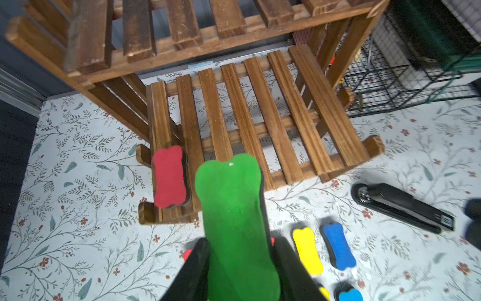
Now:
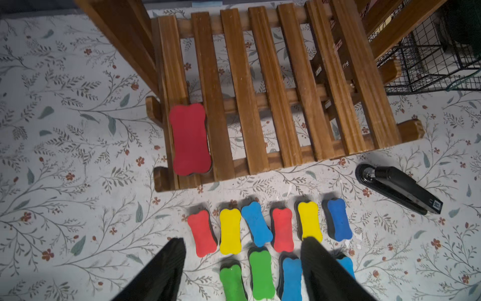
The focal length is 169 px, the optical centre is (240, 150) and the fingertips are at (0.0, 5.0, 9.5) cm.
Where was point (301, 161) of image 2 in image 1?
[272, 186]
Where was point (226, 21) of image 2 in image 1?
[202, 79]
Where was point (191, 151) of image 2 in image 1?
[170, 185]
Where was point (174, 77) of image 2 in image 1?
[161, 127]
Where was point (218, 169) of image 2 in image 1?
[196, 200]
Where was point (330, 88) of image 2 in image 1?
[294, 118]
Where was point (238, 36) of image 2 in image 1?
[212, 88]
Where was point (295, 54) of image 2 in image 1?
[261, 95]
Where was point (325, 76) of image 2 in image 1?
[289, 108]
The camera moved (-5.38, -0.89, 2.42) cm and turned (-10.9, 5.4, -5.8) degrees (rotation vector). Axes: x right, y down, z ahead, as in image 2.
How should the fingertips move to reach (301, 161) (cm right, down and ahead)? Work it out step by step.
Match in image 1: (272, 186)
Lens distortion: small
With the camera's turn undone = (272, 186) rotated by (10.9, -5.4, 5.8) degrees = (253, 155)
Disparity in x = 253 - 301 = -48 px
Pixels from centre = 253 - 240 = 13 px
Depth = (focal length * move right - pixels from centre * move ahead) / disparity = (169 * (-5.38) - 13 * 2.42) / (-48) = (-909.22 - 31.46) / (-48) = -940.68 / (-48) = 19.6 cm
Right of the camera = (x - centre x) * depth / focal length = (301 - 240) * 19.6 / 169 = 7.1 cm
Down from the camera = (y - centre y) * depth / focal length = (161 - 150) * 19.6 / 169 = 1.3 cm
From the fingertips = (right, down, depth) - fingertips = (7.1, 1.3, 19.6) - (0.0, 5.0, 9.5) = (7.1, -3.7, 10.1) cm
If I closed now, would that point be between the fingertips? no
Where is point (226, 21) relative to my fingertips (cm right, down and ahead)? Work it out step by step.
Match in image 1: (202, 79)
Lens distortion: small
With the camera's turn undone = (202, 79) rotated by (10.9, -5.4, 5.8) degrees = (190, 30)
Disparity in x = 190 - 226 = -36 px
Pixels from centre = 190 - 240 = -50 px
Depth = (focal length * move right - pixels from centre * move ahead) / disparity = (169 * (-5.38) - (-50) * 2.42) / (-36) = (-909.22 - (-121)) / (-36) = -788.22 / (-36) = 21.9 cm
Right of the camera: about -1.8 cm
Down from the camera: about -15.7 cm
From the fingertips = (right, down, depth) - fingertips = (-1.8, -15.7, 21.9) - (0.0, 5.0, 9.5) = (-1.8, -20.7, 12.4) cm
If I closed now, would that point be between the fingertips? no
